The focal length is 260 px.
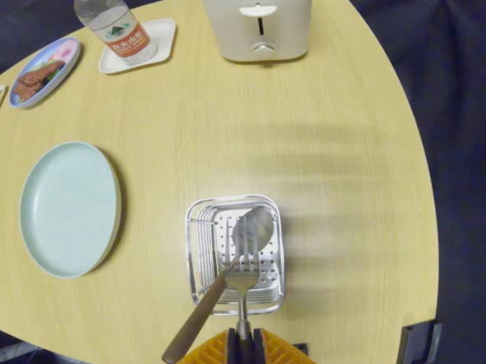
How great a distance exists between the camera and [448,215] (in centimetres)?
61.0

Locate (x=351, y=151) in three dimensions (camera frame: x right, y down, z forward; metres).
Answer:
(0.136, -0.048, 0.313)

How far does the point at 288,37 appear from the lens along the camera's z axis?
0.908 feet

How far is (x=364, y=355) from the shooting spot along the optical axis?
0.801 ft

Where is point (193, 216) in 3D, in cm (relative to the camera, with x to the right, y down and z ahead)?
(-5.9, 4.7, 31.1)

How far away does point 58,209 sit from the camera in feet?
1.07

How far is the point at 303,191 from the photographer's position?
30.6 centimetres

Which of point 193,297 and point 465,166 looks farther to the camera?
point 465,166

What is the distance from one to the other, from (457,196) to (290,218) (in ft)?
2.09

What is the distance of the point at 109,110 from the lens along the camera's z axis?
1.191 feet

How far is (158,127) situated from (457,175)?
788 millimetres

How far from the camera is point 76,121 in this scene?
36.7 cm

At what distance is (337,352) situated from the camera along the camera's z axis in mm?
250

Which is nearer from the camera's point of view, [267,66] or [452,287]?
[267,66]

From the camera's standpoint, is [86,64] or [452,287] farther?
[452,287]

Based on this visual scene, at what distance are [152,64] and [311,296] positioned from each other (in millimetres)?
453

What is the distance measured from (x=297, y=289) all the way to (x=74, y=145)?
1.222 ft
